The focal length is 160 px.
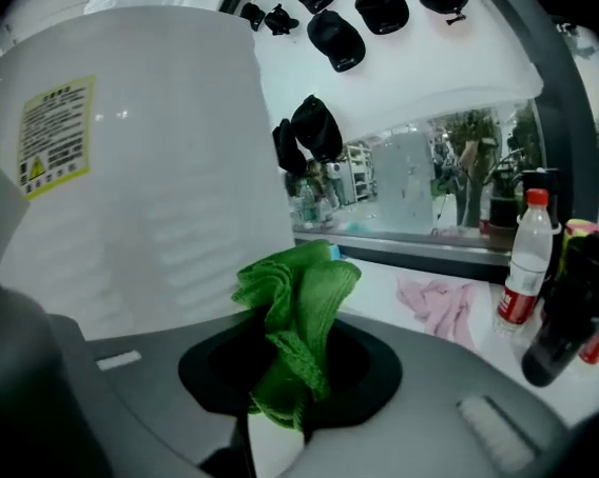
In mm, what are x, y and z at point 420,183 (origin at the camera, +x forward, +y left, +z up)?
(406, -369, 163)

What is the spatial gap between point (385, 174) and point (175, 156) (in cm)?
57.2

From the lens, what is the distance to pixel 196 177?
80 millimetres

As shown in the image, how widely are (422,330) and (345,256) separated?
34.4cm

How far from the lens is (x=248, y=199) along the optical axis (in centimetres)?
10.4

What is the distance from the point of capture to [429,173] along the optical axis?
1.218ft

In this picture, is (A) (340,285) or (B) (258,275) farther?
(B) (258,275)

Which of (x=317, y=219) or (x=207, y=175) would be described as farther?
(x=317, y=219)

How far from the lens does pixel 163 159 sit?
0.218ft

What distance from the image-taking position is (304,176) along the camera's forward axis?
28.04 inches

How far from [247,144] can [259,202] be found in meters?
0.042

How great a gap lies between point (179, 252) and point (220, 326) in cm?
5.0

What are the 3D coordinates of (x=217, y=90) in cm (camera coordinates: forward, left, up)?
(7.5, 5.5, 10.2)

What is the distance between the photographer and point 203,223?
8.8cm

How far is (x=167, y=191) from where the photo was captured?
72 millimetres

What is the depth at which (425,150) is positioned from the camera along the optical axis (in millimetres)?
348

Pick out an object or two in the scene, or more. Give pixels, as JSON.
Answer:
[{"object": "pink cloth", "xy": [442, 302]}, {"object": "yellow label", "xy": [55, 134]}, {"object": "bunched green cloth", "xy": [300, 302]}]

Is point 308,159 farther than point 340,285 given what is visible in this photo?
Yes
